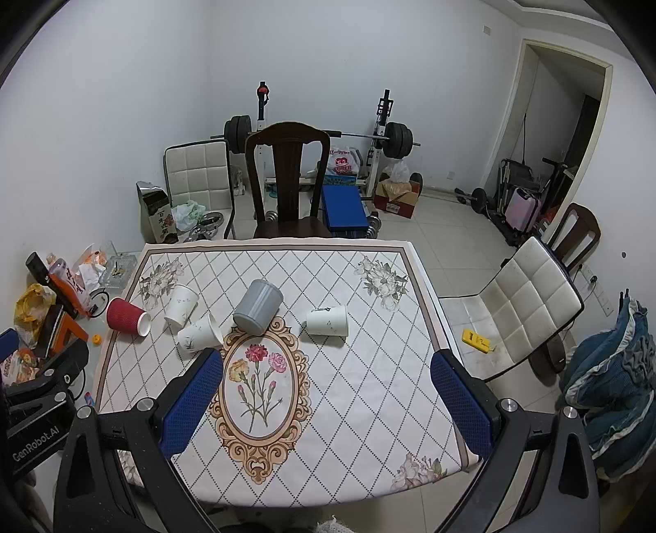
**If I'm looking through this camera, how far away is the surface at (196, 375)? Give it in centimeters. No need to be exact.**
About 9 cm.

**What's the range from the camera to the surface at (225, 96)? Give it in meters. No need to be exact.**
About 1.61 m.

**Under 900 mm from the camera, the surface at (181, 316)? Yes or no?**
Yes.

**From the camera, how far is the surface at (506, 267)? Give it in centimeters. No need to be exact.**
About 91 cm.

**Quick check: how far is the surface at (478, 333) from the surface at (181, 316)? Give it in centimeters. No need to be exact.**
About 109 cm.

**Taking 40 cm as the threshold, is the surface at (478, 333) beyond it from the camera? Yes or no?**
Yes.

